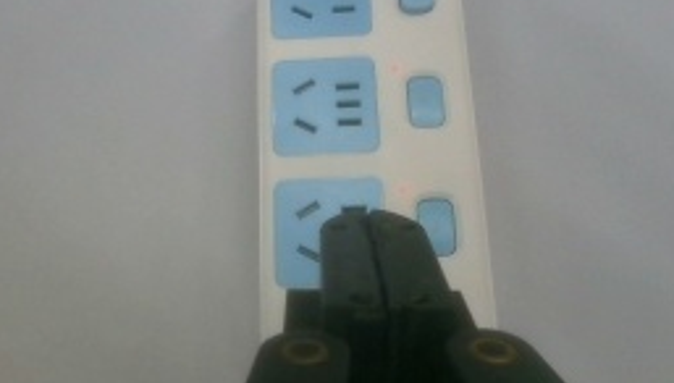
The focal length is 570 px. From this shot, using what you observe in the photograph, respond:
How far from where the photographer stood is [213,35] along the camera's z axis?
0.230m

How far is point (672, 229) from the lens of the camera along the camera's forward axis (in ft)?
0.685

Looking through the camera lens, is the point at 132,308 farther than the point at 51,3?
No

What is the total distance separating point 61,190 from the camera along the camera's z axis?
0.212 metres

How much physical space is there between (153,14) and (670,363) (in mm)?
233

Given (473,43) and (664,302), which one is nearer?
(664,302)

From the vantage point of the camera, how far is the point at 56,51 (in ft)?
0.748

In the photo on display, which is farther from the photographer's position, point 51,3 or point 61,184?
point 51,3

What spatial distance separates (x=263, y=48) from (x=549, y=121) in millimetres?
111

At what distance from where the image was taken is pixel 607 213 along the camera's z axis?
8.28 inches

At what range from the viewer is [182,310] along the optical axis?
0.199 m

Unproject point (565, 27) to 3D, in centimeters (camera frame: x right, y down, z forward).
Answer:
(9.0, -6.5, 23.2)

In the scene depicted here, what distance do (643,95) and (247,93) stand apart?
152 millimetres

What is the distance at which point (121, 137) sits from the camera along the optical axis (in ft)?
0.714

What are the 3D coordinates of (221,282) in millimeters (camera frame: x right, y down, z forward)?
(-42, 33, 202)

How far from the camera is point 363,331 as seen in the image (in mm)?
82

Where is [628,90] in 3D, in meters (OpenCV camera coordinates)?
(0.111, -0.039, 0.224)

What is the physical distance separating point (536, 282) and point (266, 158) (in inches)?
4.10

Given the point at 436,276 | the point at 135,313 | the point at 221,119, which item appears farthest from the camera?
the point at 221,119

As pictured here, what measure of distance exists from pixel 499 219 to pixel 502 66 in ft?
0.201

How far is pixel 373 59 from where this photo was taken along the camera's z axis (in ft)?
0.638

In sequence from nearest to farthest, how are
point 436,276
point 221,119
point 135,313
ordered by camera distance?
point 436,276 → point 135,313 → point 221,119

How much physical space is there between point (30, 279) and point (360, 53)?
0.143 metres
